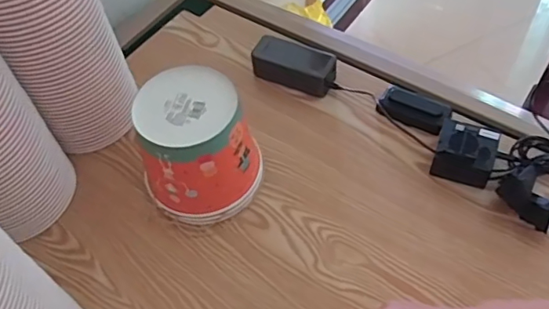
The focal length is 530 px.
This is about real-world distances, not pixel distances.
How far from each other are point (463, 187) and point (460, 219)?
0.051m

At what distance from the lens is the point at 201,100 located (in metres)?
0.653

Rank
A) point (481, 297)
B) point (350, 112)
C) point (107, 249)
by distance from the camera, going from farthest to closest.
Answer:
1. point (350, 112)
2. point (107, 249)
3. point (481, 297)

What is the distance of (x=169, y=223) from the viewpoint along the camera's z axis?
72.0cm

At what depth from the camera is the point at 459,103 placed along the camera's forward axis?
818 mm

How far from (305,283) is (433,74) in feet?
1.354

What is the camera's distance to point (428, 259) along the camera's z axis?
2.193 feet

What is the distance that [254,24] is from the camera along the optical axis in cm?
93.1

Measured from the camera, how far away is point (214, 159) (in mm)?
636

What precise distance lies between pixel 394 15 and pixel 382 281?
179.7 cm

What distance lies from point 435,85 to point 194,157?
0.427 metres

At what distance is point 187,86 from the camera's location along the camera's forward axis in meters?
0.663

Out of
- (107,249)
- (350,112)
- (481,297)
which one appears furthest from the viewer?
(350,112)

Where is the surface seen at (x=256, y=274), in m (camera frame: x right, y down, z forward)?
(-0.023, 0.151, 0.671)

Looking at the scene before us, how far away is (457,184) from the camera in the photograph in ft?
2.399

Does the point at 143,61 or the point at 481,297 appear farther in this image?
the point at 143,61

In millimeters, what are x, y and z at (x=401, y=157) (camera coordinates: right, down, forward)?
(182, 4, 762)

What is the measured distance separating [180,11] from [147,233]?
1.489ft

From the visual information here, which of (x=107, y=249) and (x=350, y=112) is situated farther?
(x=350, y=112)

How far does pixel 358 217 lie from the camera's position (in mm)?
710

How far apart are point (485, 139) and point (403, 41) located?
1688mm

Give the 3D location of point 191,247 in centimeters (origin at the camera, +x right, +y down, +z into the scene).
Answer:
(-10.9, 12.3, 70.0)

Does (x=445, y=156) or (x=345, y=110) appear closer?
(x=445, y=156)
